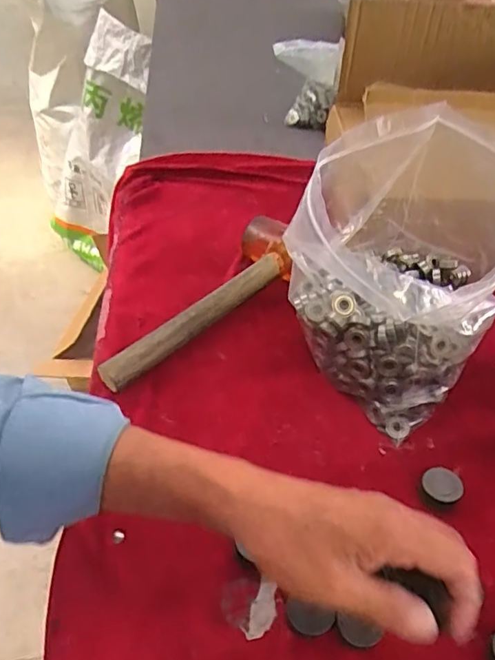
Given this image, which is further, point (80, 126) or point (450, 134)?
point (80, 126)

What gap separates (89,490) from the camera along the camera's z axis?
0.321m

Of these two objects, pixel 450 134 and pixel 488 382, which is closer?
pixel 450 134

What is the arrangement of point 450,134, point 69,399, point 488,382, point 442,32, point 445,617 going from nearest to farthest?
point 445,617 → point 69,399 → point 450,134 → point 488,382 → point 442,32

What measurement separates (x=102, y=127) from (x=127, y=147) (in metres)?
0.087

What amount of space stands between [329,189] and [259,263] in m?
0.162

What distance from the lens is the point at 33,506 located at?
1.065ft

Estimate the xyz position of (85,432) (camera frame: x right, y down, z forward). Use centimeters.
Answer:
(-9.5, 6.0, 31.9)

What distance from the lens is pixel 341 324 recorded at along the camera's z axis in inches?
17.83

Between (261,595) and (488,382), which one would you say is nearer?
(261,595)

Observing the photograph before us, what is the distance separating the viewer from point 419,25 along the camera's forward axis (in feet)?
2.228

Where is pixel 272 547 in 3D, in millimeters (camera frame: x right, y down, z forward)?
(13, 112, 271)

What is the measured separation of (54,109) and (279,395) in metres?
1.563

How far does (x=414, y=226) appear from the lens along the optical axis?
0.511m

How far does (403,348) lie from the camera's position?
45.1cm

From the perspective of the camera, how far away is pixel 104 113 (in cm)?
156.8

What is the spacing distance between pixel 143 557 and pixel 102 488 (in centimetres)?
10.4

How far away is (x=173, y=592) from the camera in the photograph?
0.375 metres

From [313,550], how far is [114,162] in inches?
59.82

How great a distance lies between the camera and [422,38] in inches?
27.12

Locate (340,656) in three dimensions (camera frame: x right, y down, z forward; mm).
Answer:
(61, 215, 341)

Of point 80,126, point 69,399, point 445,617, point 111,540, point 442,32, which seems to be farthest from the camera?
point 80,126

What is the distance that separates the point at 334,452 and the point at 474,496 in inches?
4.83
